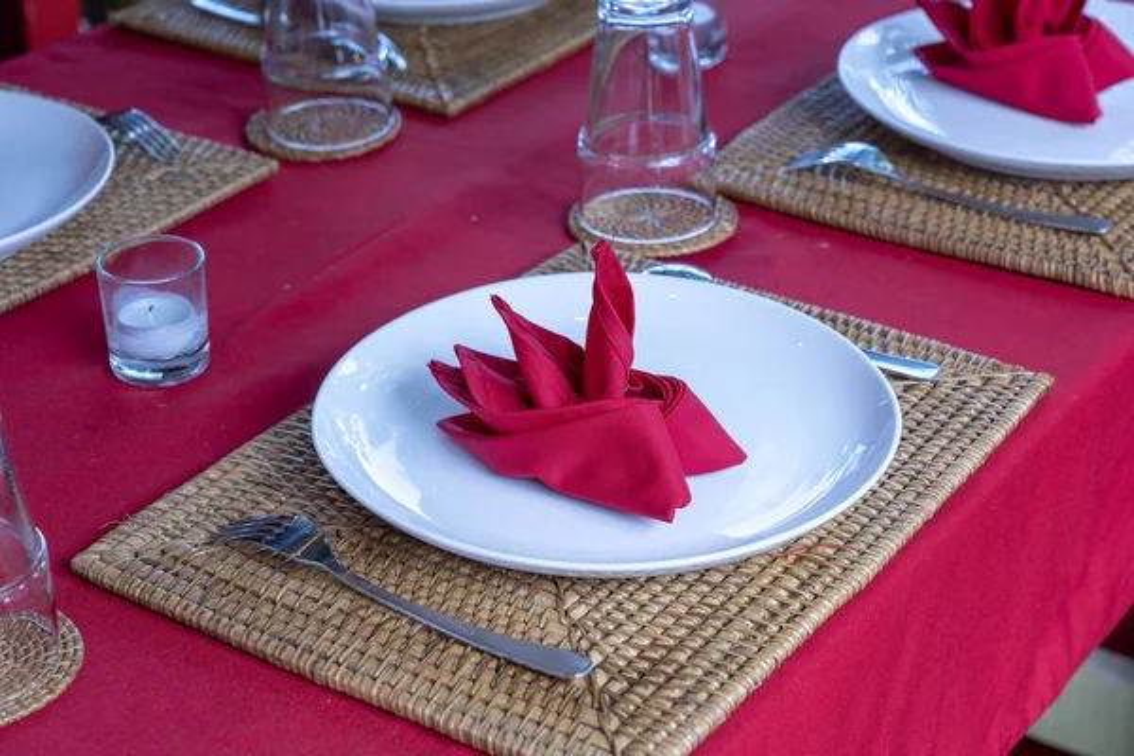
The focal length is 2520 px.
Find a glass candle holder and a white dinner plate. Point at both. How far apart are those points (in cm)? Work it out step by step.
Glass candle holder: pixel (154, 309), depth ≈ 119.7 cm
White dinner plate: pixel (687, 337), depth ≈ 117.4 cm
Difference across the image ≈ 25.2 cm
Depth difference = 119.7 − 117.4 = 2.3 cm
Distance = √(difference across the image² + depth difference²) = √(25.2² + 2.3²) = 25.3 cm
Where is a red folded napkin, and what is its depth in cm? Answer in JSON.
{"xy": [584, 411], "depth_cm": 105.5}
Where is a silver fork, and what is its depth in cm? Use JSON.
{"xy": [320, 556], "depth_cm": 104.2}
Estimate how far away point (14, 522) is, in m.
0.987
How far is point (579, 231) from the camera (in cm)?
134.5
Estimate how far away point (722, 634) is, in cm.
100.7
